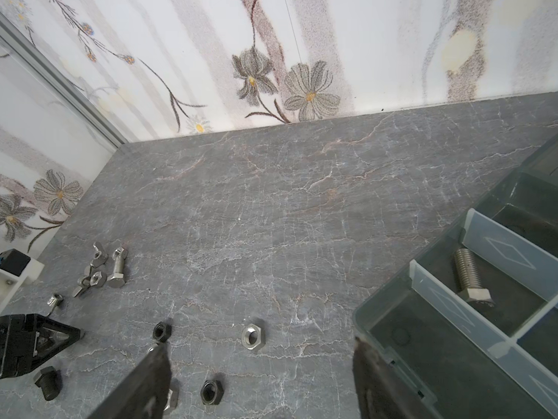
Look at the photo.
**Across the image, toward the black hexagonal metal nut located at <211, 392>, which way does the black bolt located at <46, 378> need to go? Left or right?
1. left 2. right**
2. right

**In the photo, which way is toward the black bolt located at <46, 378> for the gripper, vertically speaking?
1. up 2. down**
2. down

**For the gripper to move toward the black hexagonal metal nut located at <211, 392>, is the correct image-space direction up or down?
1. down 2. up**
1. down

**Quick check: if the gripper pushes 9 centimetres straight ahead, do the fingertips stop short of the black bolt located at <46, 378>?
1. Yes 2. No**
1. Yes

